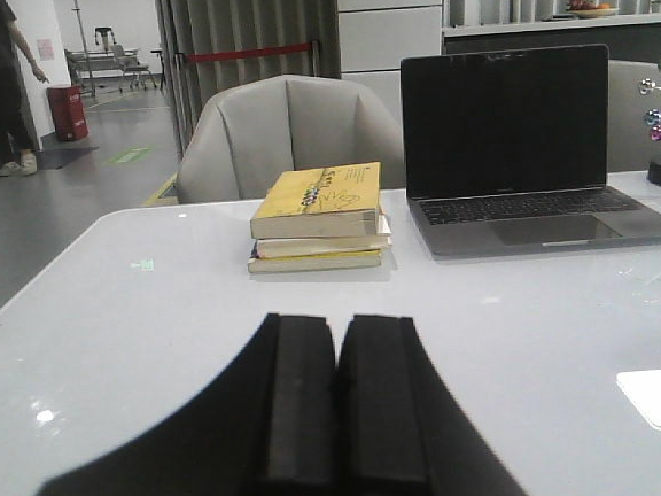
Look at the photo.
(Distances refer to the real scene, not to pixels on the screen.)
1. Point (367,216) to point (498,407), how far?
about 27.5 cm
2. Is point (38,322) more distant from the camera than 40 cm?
yes
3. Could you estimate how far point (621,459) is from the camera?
about 35.3 cm
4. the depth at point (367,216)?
about 62.5 cm
